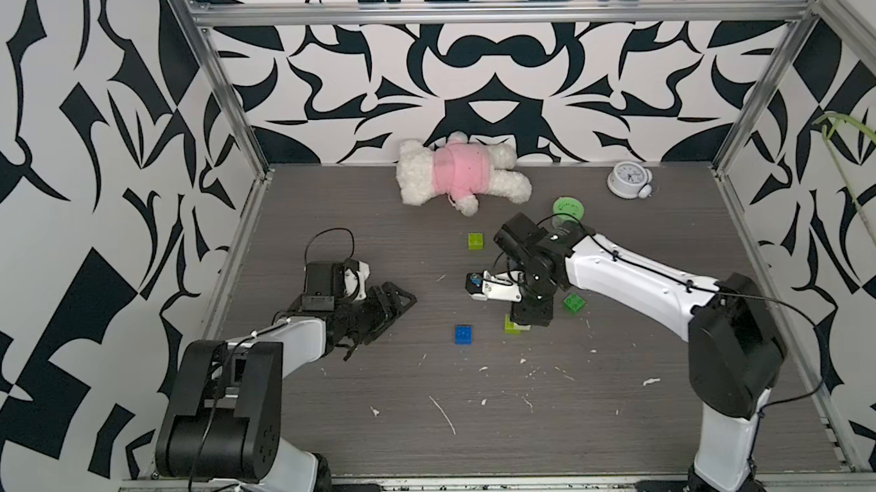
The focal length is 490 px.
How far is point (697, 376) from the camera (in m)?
0.522
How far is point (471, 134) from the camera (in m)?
1.219
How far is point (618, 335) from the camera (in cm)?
94.3
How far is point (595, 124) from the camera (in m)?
1.186
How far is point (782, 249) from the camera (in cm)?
104.3
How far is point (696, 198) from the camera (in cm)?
118.6
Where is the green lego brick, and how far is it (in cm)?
(573, 304), 96.8 cm
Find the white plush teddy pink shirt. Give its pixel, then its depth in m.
(462, 171), 1.096 m
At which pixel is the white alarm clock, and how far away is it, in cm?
(626, 179), 115.9 cm
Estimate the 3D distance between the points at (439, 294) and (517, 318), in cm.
26.0
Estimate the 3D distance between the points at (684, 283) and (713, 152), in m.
0.857
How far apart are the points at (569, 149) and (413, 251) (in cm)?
48.4
